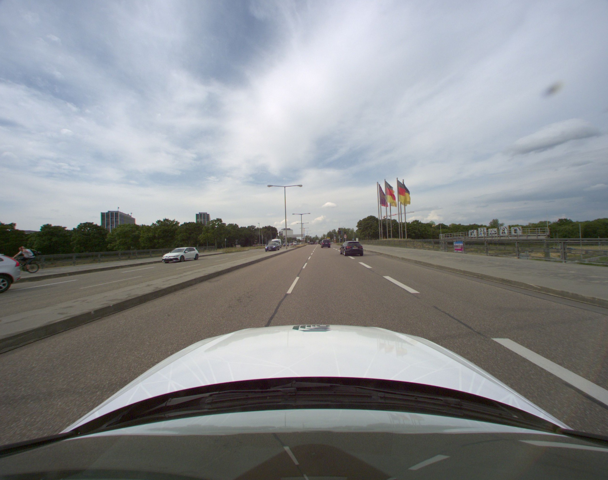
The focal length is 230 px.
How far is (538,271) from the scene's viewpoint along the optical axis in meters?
8.05

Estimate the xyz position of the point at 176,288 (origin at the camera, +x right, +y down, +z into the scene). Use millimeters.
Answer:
(-4091, 1530, 7059)

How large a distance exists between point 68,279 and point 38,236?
320 ft

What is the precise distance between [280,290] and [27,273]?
40.0 ft

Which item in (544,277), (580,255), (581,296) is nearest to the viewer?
(581,296)

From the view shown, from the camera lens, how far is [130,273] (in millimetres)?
13914

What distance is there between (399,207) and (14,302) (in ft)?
239

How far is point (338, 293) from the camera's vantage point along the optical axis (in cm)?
630

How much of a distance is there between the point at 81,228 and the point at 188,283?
10057 centimetres

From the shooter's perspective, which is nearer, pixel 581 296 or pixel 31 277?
pixel 581 296

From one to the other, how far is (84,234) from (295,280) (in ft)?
331

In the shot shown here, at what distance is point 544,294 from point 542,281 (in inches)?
41.8

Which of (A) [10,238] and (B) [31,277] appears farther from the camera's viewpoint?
(A) [10,238]

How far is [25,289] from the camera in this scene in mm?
9865

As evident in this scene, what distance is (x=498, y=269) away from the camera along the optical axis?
29.7 feet

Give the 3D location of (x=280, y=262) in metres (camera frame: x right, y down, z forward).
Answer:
(-1.95, 1.65, 16.09)

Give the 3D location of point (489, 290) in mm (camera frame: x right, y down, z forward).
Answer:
(5091, 1446, 6379)

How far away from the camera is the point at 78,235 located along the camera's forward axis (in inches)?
2950

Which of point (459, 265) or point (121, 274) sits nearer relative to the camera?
point (459, 265)

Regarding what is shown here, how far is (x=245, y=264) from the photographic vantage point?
44.8 feet

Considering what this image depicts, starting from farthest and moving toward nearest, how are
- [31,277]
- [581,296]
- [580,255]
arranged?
[31,277], [580,255], [581,296]

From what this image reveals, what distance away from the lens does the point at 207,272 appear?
9.61 metres

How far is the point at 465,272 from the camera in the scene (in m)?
9.48
